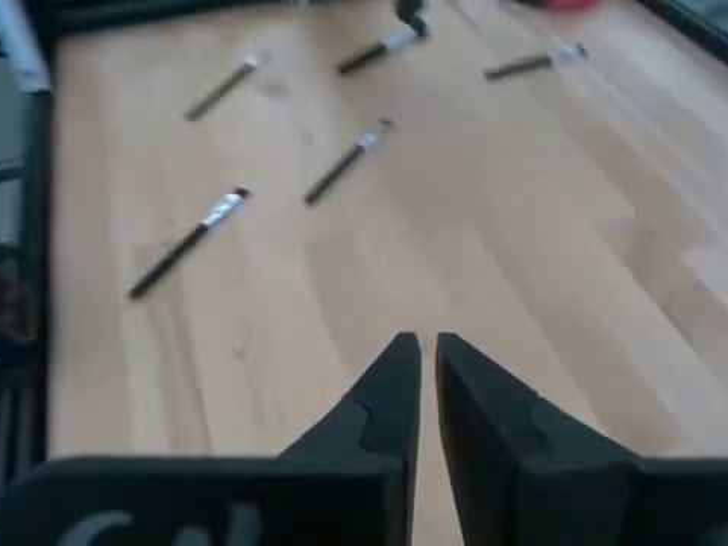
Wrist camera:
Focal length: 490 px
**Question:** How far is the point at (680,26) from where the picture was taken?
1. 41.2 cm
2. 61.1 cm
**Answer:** 2

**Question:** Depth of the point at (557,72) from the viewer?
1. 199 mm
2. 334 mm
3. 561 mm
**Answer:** 3

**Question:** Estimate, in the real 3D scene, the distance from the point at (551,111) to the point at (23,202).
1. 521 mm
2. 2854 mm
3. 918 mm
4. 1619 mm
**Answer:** 1

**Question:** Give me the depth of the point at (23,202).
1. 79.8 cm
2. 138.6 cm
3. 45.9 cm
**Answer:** 3

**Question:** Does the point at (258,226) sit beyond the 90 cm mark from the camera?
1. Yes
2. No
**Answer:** 2

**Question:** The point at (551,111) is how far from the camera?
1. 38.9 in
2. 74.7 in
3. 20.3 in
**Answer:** 3

